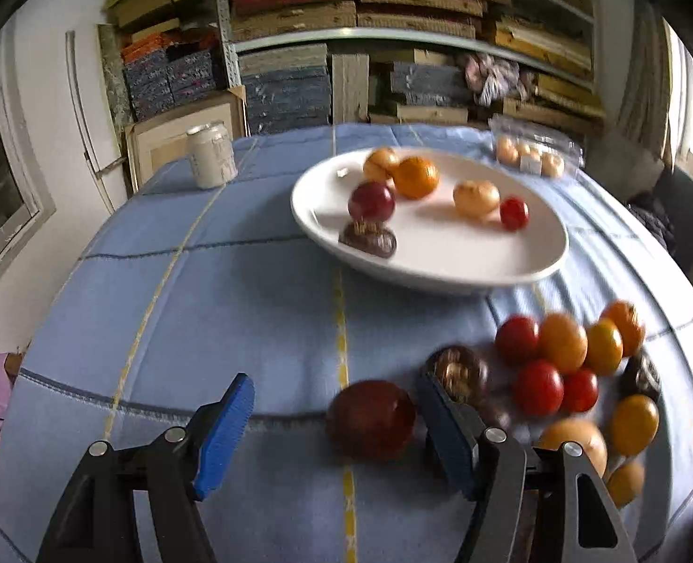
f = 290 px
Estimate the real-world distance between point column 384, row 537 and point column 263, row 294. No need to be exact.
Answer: Close to 0.17 m.
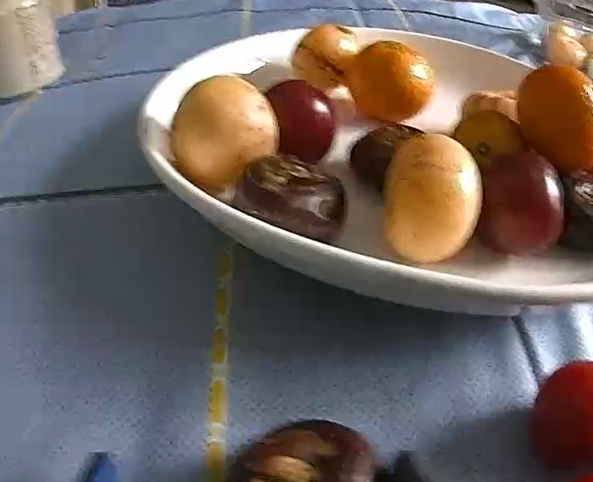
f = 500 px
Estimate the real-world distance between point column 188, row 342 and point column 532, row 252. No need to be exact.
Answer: Close to 0.13 m.
